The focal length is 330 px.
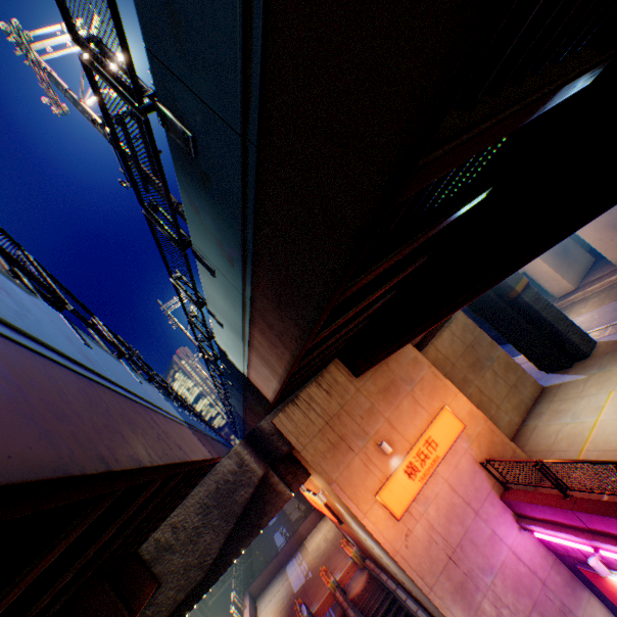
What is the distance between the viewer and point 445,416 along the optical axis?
42.4 ft

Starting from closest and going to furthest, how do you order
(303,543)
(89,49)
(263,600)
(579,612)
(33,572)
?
(33,572) → (89,49) → (579,612) → (263,600) → (303,543)

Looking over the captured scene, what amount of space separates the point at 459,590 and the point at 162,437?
1207 cm

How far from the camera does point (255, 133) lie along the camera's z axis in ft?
8.19

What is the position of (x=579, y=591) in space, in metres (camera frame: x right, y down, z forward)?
(9.51, 9.95, 11.29)

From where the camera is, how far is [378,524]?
11018mm

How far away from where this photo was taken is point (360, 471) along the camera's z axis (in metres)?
11.6

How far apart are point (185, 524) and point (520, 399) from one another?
55.0 feet

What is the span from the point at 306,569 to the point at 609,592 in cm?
1774

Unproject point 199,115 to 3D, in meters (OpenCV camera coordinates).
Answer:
(-0.94, -1.67, 2.87)

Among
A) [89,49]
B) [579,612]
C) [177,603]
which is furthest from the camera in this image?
[579,612]

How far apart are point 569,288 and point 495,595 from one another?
23.9m

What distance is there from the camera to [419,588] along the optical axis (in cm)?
1085

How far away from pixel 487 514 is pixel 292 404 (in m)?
8.15

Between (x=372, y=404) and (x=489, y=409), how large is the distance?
8.01 meters

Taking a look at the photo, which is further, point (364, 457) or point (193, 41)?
point (364, 457)

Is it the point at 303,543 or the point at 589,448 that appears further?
the point at 303,543

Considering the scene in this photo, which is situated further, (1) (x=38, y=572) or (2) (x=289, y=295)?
(2) (x=289, y=295)

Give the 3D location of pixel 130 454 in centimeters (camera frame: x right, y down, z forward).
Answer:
(-143, 117, 259)

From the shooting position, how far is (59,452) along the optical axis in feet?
5.28

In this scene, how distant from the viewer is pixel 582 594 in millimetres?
11282

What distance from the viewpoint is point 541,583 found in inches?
440

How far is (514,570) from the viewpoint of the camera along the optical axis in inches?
441
